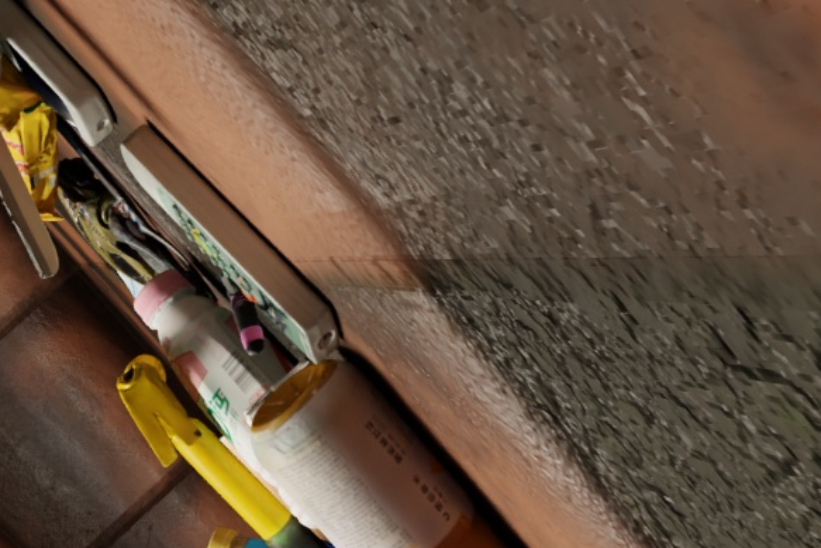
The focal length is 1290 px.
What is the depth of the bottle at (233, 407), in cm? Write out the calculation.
Edge pixels: (143, 285), (320, 531)
Physical span ~ 20.1 cm
Span in pixels = sqrt((320 - 143)**2 + (531 - 285)**2) = 303 px
Depth = focal length * physical span / span in pixels = 1290 * 20.1 / 303 = 85.6 cm
